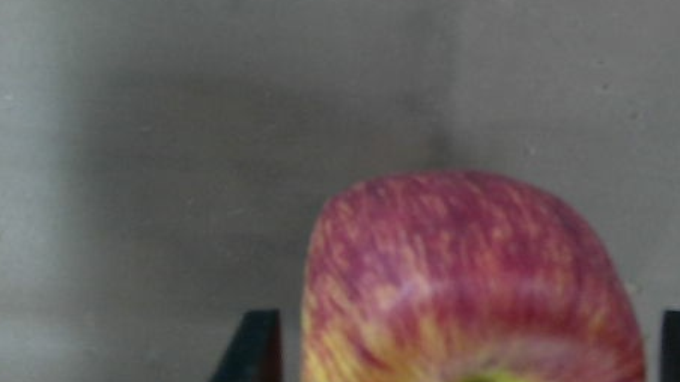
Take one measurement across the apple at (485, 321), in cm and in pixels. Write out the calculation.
Real size ≈ 5.7 cm
Edges: (303, 321), (635, 321)
Apparent size = 635 − 303 = 332 px
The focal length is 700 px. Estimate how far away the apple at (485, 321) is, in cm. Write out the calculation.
Distance = focal length × real size / apparent size = 700 × 5.7 / 332 = 12.0 cm
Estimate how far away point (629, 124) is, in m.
0.166
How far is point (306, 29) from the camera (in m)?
0.162
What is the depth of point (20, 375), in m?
0.189
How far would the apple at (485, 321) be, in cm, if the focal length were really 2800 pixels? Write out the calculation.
Distance = focal length × real size / apparent size = 2800 × 5.7 / 332 = 48.1 cm
